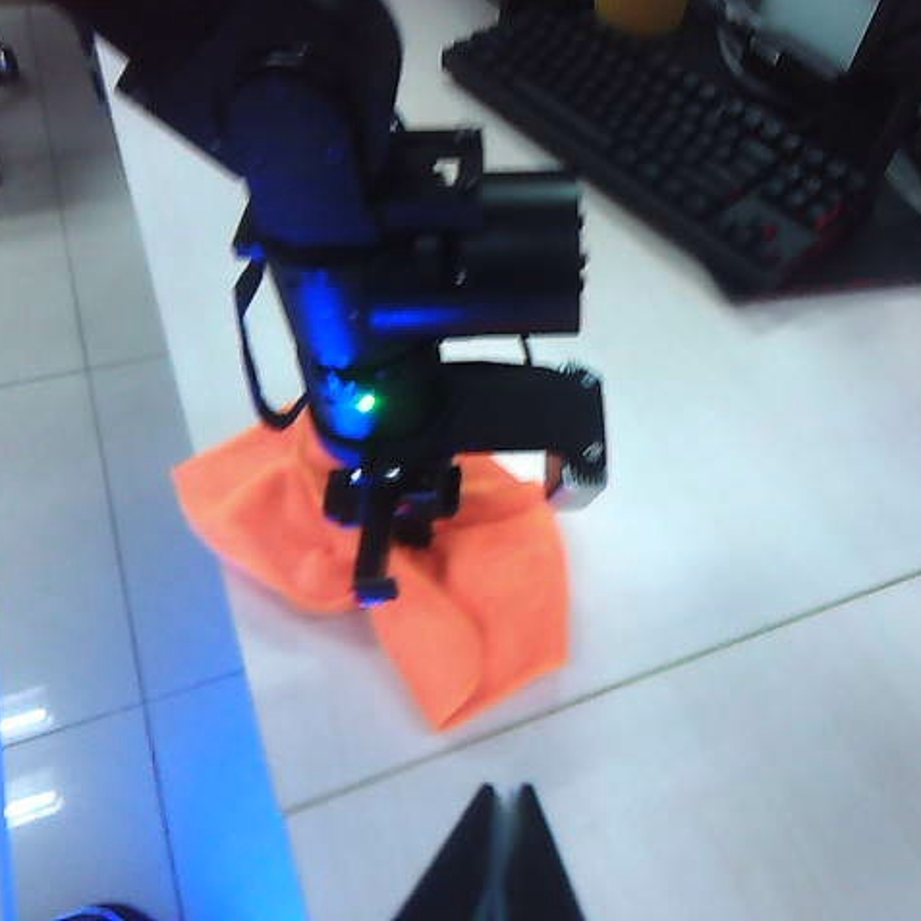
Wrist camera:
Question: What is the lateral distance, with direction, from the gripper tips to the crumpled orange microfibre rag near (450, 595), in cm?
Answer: Left 6.3cm

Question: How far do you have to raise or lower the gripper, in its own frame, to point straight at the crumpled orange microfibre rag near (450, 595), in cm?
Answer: Down 20.3cm

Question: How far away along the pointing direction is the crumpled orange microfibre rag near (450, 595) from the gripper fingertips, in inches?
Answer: 10.5in

